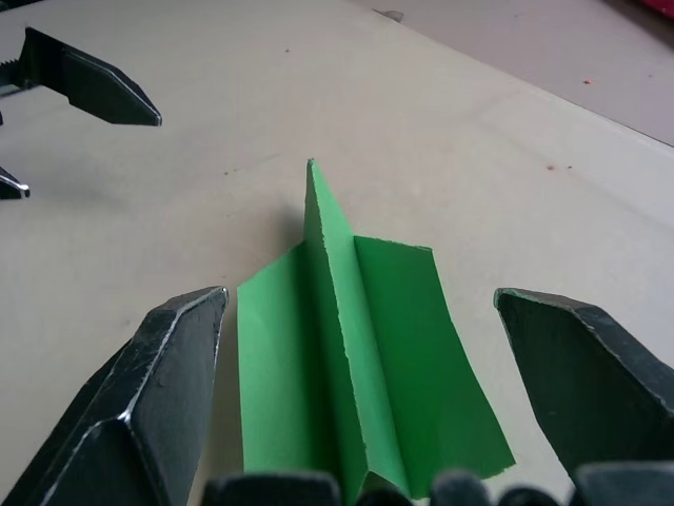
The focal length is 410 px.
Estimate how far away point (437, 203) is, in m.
0.19
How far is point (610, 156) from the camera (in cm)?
19.2
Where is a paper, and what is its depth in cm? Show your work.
Position in the image: (361, 390)
Opposite edges: (240, 381), (445, 300)
Size in the image = √((445 - 240)² + (381 - 300)²) = 220 px
Real size ≈ 6.9 cm
Distance = focal length · real size / size in the image = 410 · 6.9 / 220 = 12.9 cm
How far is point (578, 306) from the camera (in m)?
0.08
